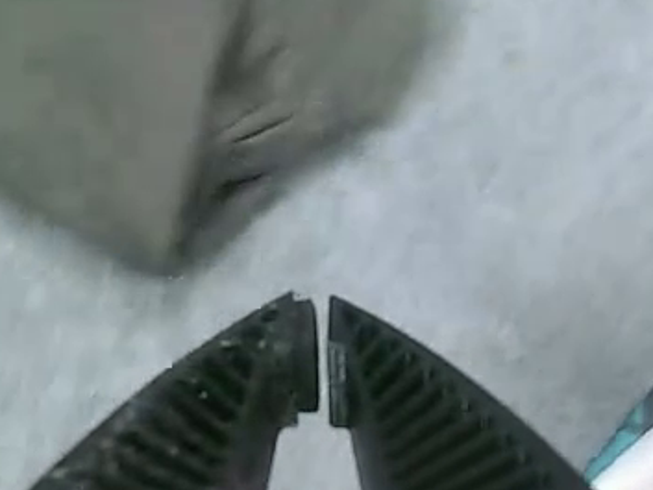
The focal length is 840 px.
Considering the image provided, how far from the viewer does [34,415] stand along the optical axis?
24.5 centimetres

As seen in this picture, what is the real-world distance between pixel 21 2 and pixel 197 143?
6.1 cm

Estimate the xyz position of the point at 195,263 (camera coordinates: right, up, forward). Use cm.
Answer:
(-3.9, -0.5, 25.2)

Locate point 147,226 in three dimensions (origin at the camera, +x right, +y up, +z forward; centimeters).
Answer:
(-5.2, 0.6, 24.9)

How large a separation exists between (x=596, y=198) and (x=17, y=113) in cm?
18.3

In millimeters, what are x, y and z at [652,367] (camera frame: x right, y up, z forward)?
(112, -42, 287)

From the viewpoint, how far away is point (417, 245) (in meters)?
0.267

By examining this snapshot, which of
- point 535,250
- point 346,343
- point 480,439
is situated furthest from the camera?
point 535,250

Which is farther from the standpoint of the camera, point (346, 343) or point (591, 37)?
point (591, 37)

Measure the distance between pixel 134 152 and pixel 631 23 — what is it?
0.170 metres

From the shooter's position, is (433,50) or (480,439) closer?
(480,439)

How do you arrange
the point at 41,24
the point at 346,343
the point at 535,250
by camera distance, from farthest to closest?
1. the point at 535,250
2. the point at 41,24
3. the point at 346,343

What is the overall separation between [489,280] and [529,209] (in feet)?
0.089

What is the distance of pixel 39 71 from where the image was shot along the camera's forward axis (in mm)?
239

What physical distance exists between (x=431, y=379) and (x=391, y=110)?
0.161 meters

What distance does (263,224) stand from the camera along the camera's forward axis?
10.08 inches

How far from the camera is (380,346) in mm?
123

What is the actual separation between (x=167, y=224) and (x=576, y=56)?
0.473 feet

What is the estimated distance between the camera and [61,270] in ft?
0.803

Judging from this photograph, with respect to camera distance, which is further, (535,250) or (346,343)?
(535,250)

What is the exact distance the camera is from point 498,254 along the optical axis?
0.273 meters

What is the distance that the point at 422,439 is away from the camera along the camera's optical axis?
10.3 cm

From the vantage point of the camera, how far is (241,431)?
0.346 feet
